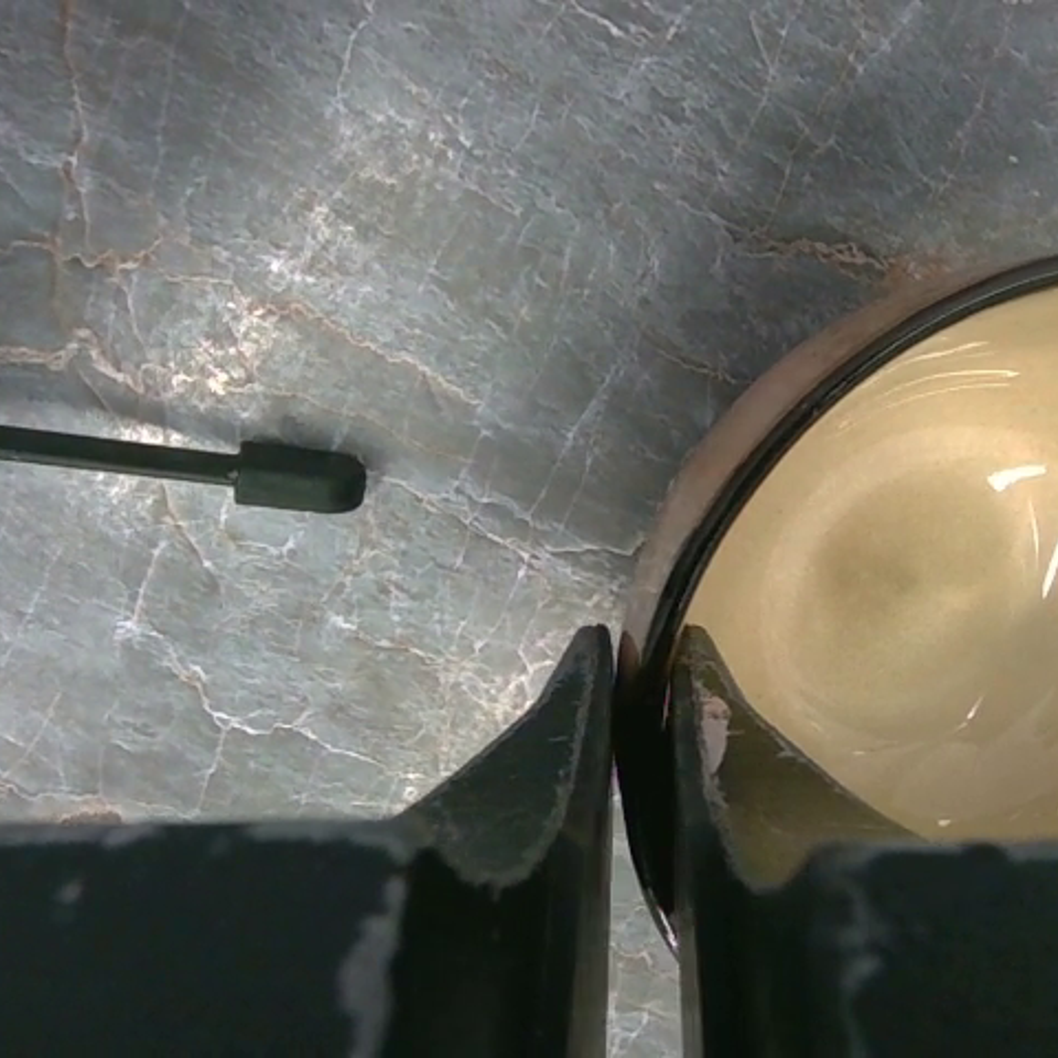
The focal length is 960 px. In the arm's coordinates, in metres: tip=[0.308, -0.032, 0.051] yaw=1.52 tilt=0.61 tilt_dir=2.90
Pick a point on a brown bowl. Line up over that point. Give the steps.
Brown bowl: at (1052, 552)
Going straight down, the gripper lands at: (617, 565)
Offset right in the picture ≈ 0.076 m
Offset up in the picture ≈ 0.009 m
Picture right, in the arm's axes = (cos(yaw), sin(yaw)) = (cos(1.52), sin(1.52)) = (0.051, 0.999)
Picture up, in the arm's axes = (-sin(yaw), cos(yaw)) = (-0.999, 0.051)
Move = offset right × picture right + offset up × picture up = 0.076 × (0.051, 0.999) + 0.009 × (-0.999, 0.051) = (-0.005, 0.076) m
New position = tip + move = (0.308, -0.032) + (-0.005, 0.076) = (0.303, 0.044) m
Length of the move = √((-0.005)² + 0.076²) = 0.076 m
Lined up before the move (within 0.02 m)? 0.076 ≥ 0.02, so no
